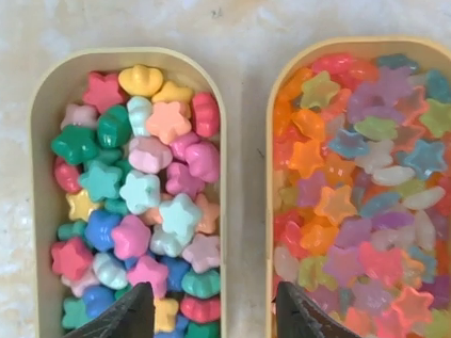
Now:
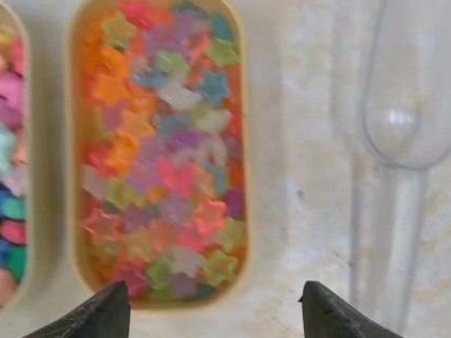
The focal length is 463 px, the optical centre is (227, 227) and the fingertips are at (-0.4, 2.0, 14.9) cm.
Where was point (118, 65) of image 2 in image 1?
[317, 130]
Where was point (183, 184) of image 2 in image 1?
[387, 274]
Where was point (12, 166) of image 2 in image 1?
[193, 239]
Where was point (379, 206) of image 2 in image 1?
out of view
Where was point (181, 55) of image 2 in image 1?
[392, 123]
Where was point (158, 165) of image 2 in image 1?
[360, 251]
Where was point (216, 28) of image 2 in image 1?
[435, 88]
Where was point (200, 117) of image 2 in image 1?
[409, 195]
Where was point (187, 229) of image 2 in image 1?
[385, 319]
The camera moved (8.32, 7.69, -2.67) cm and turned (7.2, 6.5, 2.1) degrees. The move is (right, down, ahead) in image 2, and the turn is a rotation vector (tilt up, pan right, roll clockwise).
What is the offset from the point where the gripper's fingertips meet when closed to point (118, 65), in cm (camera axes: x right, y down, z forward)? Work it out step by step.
Match in image 1: (317, 130)
Lens distortion: small
Corrected for the turn = (317, 130) rotated by (-7.2, -6.5, -2.1) degrees = (260, 188)
Shift in x = 260 - 118 = 142 px
Pixels from centre = 260 - 227 = 33 px
Depth = (focal length * move right - pixels from centre * move ahead) / shift = (463 * 8.32 - 33 * (-2.67)) / 142 = (3852.16 - (-88.11)) / 142 = 3940.27 / 142 = 27.7 cm
Right of the camera = (x - centre x) * depth / focal length = (118 - 227) * 27.7 / 463 = -6.5 cm
Down from the camera = (y - centre y) * depth / focal length = (65 - 227) * 27.7 / 463 = -9.7 cm
Offset = (right, down, depth) - fingertips = (-6.5, -9.7, 27.7) - (-0.4, 2.0, 14.9) = (-6.1, -11.7, 12.8) cm
Would the fingertips close on that exact spot? no
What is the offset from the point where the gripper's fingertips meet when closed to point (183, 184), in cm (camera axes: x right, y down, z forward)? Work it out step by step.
Match in image 1: (387, 274)
Lens distortion: small
Corrected for the turn = (387, 274) rotated by (-7.2, -6.5, -2.1) degrees = (335, 326)
Shift in x = 335 - 183 = 152 px
Pixels from centre = 335 - 227 = 108 px
Depth = (focal length * move right - pixels from centre * move ahead) / shift = (463 * 8.32 - 108 * (-2.67)) / 152 = (3852.16 - (-288.36)) / 152 = 4140.52 / 152 = 27.2 cm
Right of the camera = (x - centre x) * depth / focal length = (183 - 227) * 27.2 / 463 = -2.6 cm
Down from the camera = (y - centre y) * depth / focal length = (184 - 227) * 27.2 / 463 = -2.5 cm
Offset = (right, down, depth) - fingertips = (-2.6, -2.5, 27.2) - (-0.4, 2.0, 14.9) = (-2.2, -4.5, 12.3) cm
Would the fingertips close on that exact spot? no
